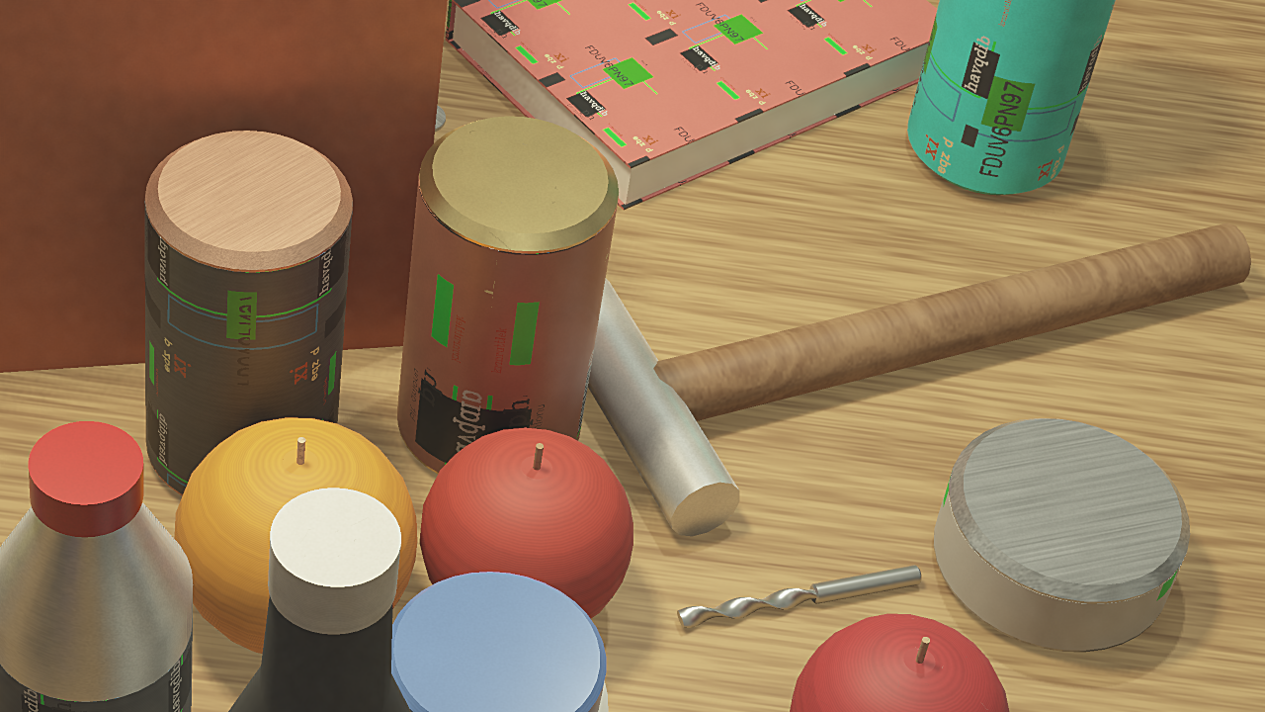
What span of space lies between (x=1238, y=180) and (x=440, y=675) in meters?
0.517

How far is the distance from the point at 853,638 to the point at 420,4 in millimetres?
249

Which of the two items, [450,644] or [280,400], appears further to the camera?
[280,400]

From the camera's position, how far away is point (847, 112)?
111.2 centimetres

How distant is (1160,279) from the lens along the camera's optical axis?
1.033m

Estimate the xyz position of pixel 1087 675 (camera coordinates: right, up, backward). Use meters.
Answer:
(0.156, -0.110, -0.914)

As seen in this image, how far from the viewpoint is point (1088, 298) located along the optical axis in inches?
40.16

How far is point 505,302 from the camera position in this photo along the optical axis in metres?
0.870

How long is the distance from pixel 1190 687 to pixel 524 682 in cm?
28.9

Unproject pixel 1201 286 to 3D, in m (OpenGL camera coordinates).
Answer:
(0.223, 0.027, -1.044)

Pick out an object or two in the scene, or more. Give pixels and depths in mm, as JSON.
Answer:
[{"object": "can", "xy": [241, 293], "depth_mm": 840}]

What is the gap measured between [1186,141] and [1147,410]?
16.7 cm

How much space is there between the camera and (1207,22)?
1191 millimetres

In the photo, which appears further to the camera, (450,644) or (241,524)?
(241,524)

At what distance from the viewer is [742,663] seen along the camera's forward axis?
0.899 meters

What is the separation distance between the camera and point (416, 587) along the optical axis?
2.965ft

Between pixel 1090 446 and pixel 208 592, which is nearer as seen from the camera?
pixel 208 592

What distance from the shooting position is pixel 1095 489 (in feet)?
3.045
